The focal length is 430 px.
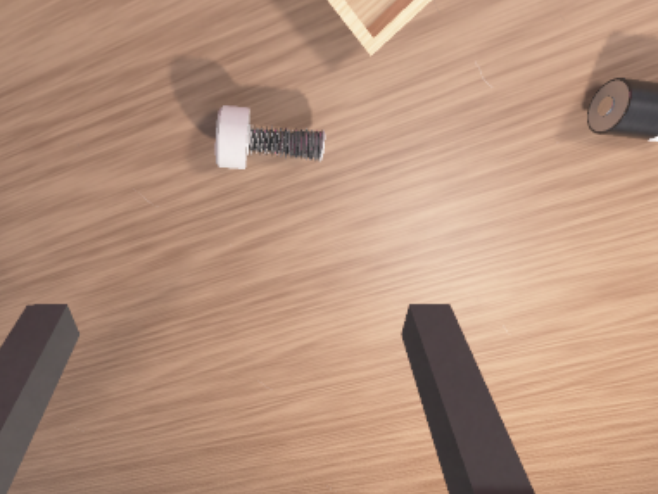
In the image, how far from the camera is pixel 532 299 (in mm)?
324

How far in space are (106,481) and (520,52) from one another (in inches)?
20.84

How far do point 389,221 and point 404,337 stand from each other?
15.9 cm

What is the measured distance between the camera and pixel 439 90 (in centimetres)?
23.1

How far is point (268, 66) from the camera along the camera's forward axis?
0.214 meters

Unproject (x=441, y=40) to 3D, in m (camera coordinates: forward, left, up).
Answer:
(0.217, -0.051, 0.097)

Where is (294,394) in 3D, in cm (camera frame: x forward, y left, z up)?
(37.0, 3.1, -12.8)

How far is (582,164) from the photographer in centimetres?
26.4

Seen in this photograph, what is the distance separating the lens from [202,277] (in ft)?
0.940

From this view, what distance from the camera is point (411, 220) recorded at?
0.903ft

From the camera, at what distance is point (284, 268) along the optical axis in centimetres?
28.8

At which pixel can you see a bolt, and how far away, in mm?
(246, 139), 203 mm

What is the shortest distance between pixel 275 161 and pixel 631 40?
178mm

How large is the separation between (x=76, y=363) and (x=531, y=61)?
0.368m

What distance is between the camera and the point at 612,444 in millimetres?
447
